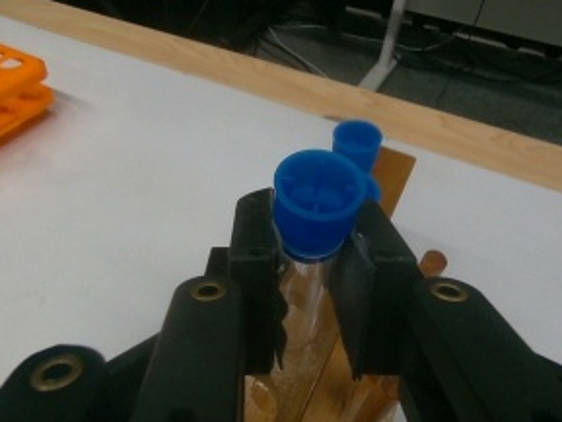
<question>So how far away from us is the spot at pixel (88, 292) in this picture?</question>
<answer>23.4cm</answer>
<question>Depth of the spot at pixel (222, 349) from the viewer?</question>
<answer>5.7cm</answer>
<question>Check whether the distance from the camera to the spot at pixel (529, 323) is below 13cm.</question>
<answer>no</answer>
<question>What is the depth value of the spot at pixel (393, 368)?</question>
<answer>8.1cm</answer>
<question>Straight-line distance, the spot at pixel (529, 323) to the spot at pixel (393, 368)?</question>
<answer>20.2cm</answer>
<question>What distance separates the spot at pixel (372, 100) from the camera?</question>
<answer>42.6cm</answer>
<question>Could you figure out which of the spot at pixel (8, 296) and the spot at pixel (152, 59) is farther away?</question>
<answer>the spot at pixel (152, 59)</answer>
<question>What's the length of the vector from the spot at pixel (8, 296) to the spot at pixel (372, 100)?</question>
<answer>35.2cm</answer>
